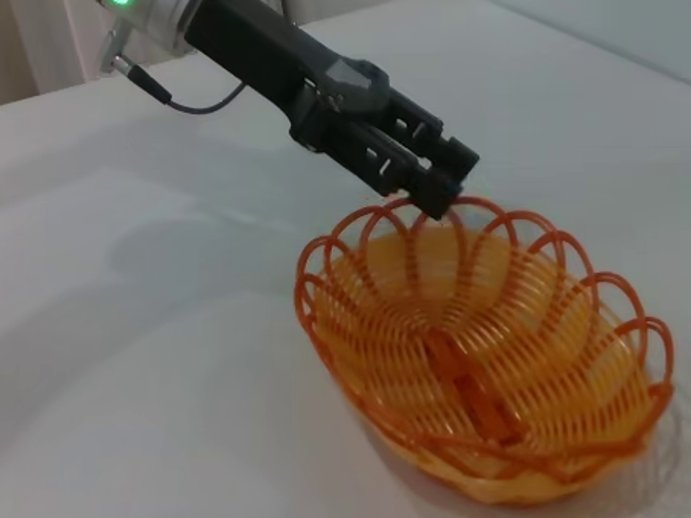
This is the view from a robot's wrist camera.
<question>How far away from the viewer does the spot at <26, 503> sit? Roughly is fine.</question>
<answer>Close to 37 cm.</answer>
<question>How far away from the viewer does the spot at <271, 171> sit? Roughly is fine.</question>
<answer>Close to 59 cm.</answer>
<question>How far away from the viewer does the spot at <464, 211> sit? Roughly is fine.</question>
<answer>Close to 51 cm.</answer>
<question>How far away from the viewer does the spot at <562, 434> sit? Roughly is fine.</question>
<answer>Close to 35 cm.</answer>
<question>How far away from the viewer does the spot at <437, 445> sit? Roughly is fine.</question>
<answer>Close to 30 cm.</answer>
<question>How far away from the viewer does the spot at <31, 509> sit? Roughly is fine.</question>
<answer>Close to 36 cm.</answer>
